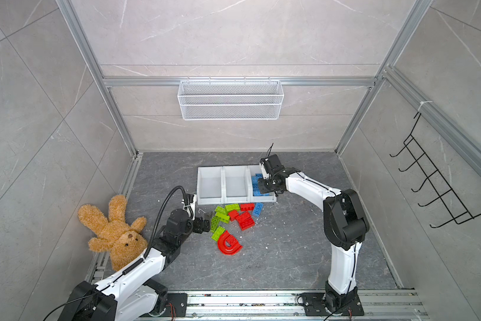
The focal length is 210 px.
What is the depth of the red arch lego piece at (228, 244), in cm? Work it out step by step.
Physical span ~ 9.7 cm
Opposite edges: (219, 235), (236, 252)
Span in pixels = sqrt((236 - 219)**2 + (252 - 235)**2) = 24 px
Distance = focal length * physical span / span in pixels = 210 * 9.7 / 24 = 84.9 cm
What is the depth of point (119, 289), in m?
0.45
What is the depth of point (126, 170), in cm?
122.1
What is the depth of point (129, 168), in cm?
122.7
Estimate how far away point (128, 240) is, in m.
0.80
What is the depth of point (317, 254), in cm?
86.6
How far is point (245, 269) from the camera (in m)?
0.83
